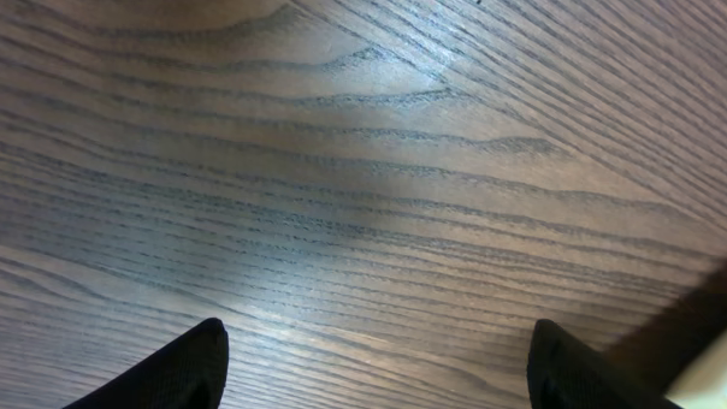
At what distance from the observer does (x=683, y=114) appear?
0.550 feet

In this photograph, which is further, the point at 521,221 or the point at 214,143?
the point at 521,221

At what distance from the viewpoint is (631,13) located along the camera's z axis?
147 mm

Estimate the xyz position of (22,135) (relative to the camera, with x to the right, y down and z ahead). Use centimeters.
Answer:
(-11.6, -2.4, 13.5)

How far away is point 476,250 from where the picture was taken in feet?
0.59

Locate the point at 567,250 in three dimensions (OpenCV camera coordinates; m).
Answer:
(0.100, 0.023, 0.189)

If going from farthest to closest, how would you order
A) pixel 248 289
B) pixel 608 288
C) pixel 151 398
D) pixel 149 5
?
pixel 608 288 → pixel 248 289 → pixel 149 5 → pixel 151 398

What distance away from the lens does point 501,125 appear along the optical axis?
15.8 cm

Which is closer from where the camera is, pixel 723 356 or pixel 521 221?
pixel 521 221

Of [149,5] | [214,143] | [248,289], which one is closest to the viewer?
[149,5]

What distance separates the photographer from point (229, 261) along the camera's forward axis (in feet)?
0.54

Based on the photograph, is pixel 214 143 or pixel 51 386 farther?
pixel 51 386

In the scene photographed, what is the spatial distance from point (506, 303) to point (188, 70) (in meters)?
0.17

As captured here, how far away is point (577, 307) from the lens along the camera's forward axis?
205mm

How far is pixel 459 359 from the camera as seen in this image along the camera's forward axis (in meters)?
0.21

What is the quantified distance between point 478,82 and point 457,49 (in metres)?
0.01

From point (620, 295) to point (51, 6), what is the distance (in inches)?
10.74

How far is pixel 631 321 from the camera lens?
0.22 meters

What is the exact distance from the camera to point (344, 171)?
0.16 meters

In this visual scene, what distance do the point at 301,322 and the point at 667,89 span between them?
0.19 m

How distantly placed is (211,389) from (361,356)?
0.11 metres

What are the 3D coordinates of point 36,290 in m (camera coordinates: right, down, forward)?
(-0.130, 0.034, 0.158)

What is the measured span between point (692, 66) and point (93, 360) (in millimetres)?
288
